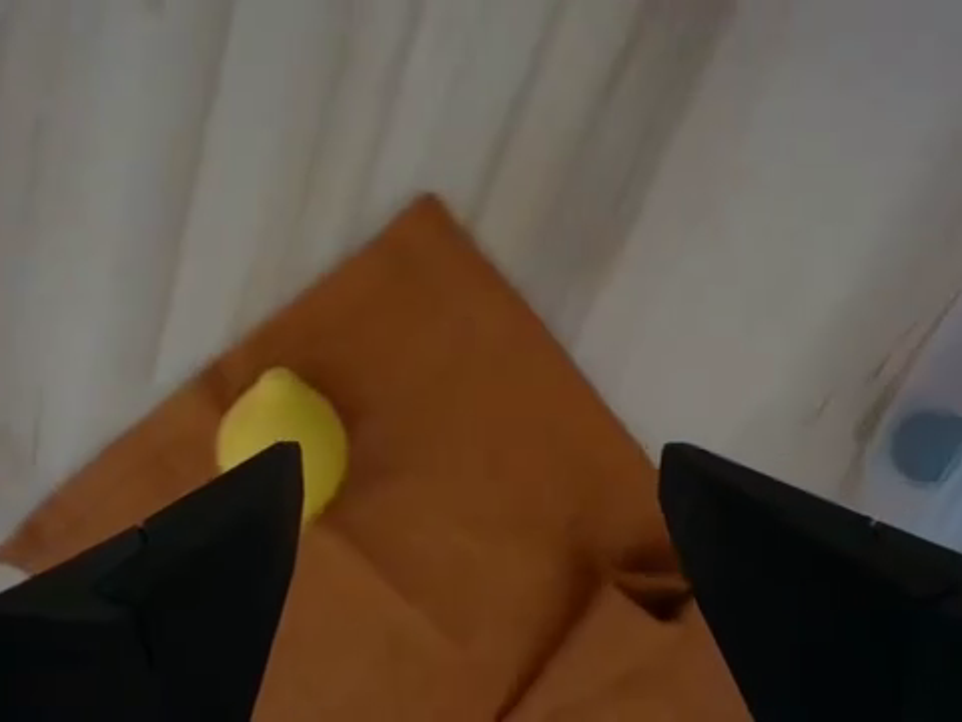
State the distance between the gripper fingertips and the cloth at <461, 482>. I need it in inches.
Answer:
5.4 in
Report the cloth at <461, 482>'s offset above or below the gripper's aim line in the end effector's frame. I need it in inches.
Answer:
down by 2.7 in
